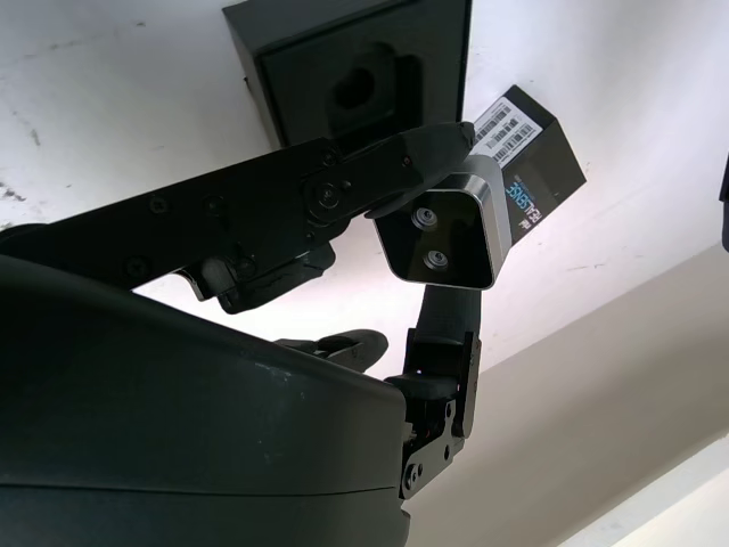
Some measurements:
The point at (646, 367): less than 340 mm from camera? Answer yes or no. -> No
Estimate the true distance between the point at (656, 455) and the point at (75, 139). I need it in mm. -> Best guess: 661 mm.
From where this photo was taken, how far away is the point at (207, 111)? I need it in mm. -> I'd estimate 194 mm.
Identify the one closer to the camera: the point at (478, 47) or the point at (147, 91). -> The point at (147, 91) is nearer.
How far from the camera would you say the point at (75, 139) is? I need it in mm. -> I'd say 177 mm.
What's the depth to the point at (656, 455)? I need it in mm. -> Looks like 550 mm.
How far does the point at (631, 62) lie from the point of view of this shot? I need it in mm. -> Approximately 300 mm.
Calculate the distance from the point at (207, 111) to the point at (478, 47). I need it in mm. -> It's about 143 mm.
